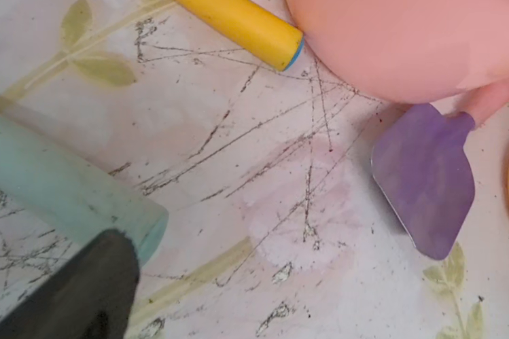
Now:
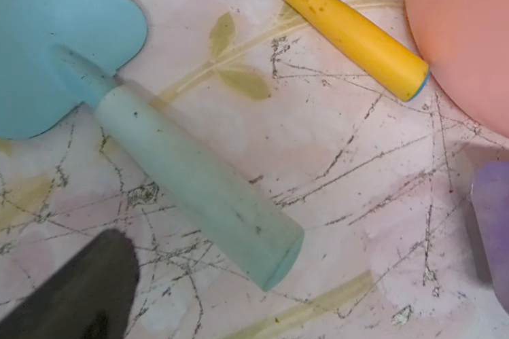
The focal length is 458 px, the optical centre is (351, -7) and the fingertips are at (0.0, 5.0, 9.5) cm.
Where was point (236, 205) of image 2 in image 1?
[89, 198]
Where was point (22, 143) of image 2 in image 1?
out of view
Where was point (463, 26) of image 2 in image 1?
out of view
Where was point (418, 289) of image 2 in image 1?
[299, 246]
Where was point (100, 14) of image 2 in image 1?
out of view
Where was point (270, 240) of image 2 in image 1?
[127, 227]
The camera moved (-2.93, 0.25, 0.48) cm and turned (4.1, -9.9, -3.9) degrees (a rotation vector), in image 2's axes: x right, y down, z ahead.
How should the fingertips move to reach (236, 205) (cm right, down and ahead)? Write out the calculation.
Match in image 1: (89, 198)
Lens distortion: small
Corrected for the turn = (89, 198) rotated by (-4.1, 9.9, 3.9) degrees = (166, 205)
Parallax in x = 166 − 236 = -70 px
Pixels from centre = 166 − 351 = -185 px
Depth = (focal length × move right − pixels from centre × move ahead) / parallax = (458 × (-2.93) − (-185) × 0.48) / (-70) = (-1341.94 − (-88.8)) / (-70) = -1253.14 / (-70) = 17.9 cm
Right of the camera ≈ -4.5 cm
Down from the camera ≈ 7.8 cm
Offset = (right, down, depth) − fingertips = (-4.5, 7.8, 17.9) − (0.0, 5.0, 9.5) = (-4.5, 2.8, 8.4) cm
Would the fingertips close on that exact spot? no
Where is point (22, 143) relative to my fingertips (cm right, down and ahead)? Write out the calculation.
Match in image 1: out of view, so can't triangulate
Estimated depth ≈ 19.1 cm
Right of the camera ≈ -13.7 cm
Down from the camera ≈ 5.9 cm
Offset = (right, down, depth) − fingertips = (-13.7, 5.9, 19.1) − (0.0, 5.0, 9.5) = (-13.7, 0.9, 9.6) cm
Would the fingertips close on that exact spot? no
